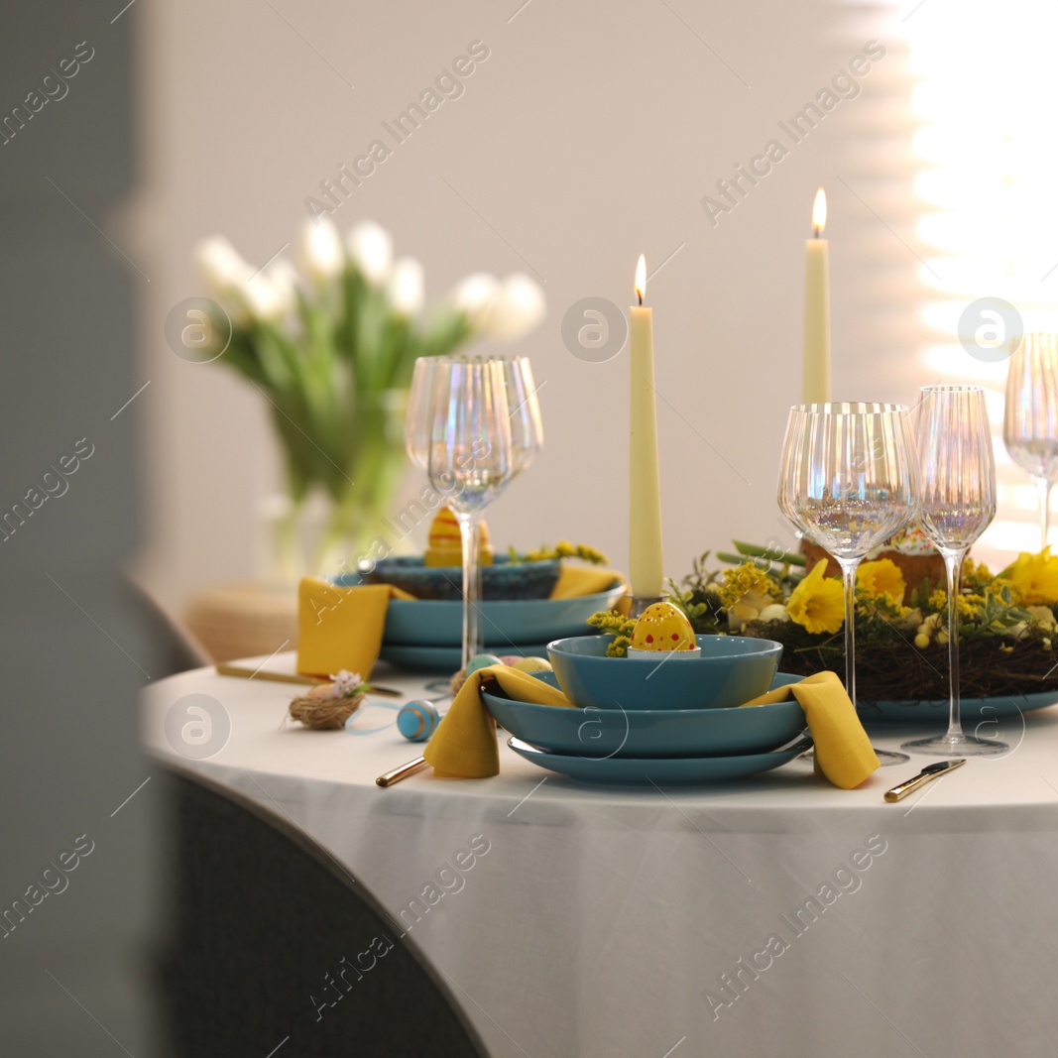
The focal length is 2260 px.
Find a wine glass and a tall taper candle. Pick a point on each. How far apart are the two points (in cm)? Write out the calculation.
Wine glass: at (954, 523), depth ~ 143.8 cm
Tall taper candle: at (642, 454), depth ~ 149.5 cm
Difference across the image ~ 20.8 cm
Depth difference = 149.5 - 143.8 = 5.7 cm
Total distance = sqrt(difference across the image**2 + depth difference**2) = sqrt(20.8**2 + 5.7**2) = 21.6 cm
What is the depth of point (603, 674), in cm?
134.6
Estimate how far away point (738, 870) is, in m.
1.311
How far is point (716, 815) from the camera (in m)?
1.309
